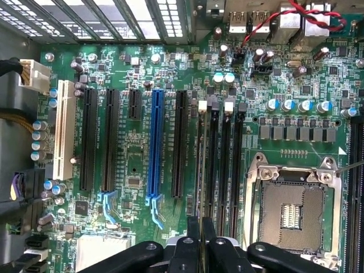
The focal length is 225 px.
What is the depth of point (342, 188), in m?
0.182
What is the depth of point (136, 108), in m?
0.192
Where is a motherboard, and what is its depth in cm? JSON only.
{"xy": [142, 68], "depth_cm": 20.0}
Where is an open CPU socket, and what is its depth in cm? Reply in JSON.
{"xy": [290, 216], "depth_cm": 18.6}
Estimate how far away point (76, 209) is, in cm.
20.3
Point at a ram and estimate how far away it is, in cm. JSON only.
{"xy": [199, 171], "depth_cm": 19.2}
